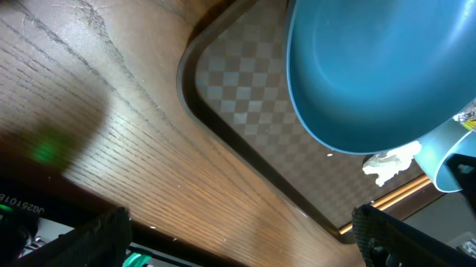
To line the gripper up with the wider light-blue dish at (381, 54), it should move 5.1 inches right and 1.6 inches up.
